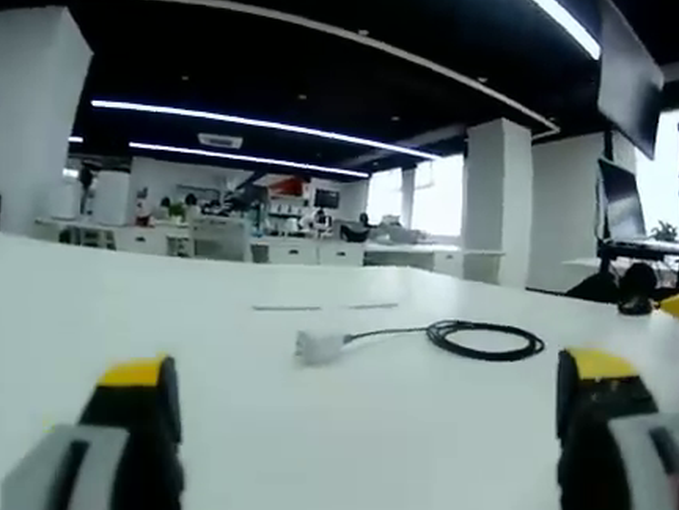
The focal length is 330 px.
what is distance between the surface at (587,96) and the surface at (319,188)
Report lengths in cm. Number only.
491
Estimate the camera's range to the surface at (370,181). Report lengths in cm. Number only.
610
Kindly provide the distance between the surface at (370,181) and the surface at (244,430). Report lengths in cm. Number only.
611
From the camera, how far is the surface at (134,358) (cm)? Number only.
29
